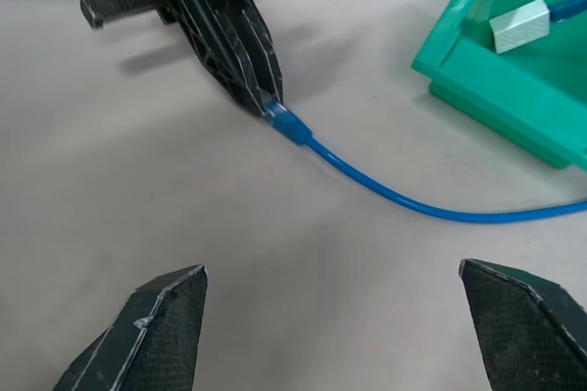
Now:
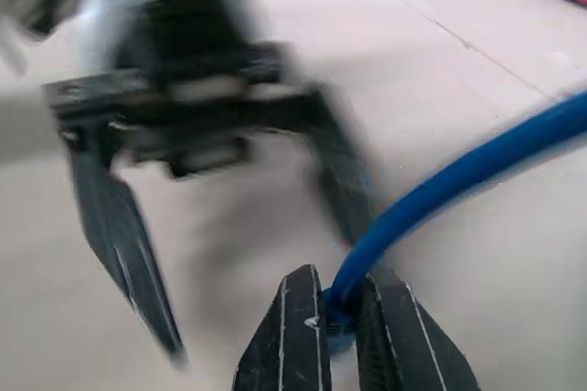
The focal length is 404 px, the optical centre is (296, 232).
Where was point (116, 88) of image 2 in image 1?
out of view
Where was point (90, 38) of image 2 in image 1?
out of view
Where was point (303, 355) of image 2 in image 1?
on the gripper
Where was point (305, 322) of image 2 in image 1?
on the gripper
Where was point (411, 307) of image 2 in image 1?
on the gripper
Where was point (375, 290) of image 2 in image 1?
on the gripper
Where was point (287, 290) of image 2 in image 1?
on the gripper
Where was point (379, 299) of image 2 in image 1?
on the gripper
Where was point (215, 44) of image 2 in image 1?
out of view
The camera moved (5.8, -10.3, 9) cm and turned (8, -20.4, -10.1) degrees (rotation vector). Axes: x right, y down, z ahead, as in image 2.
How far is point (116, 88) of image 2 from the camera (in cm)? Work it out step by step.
In image 1: out of view, so can't triangulate
Estimated depth ≈ 11.9 cm
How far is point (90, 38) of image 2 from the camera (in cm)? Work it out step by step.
In image 1: out of view, so can't triangulate
Estimated depth ≈ 12.7 cm
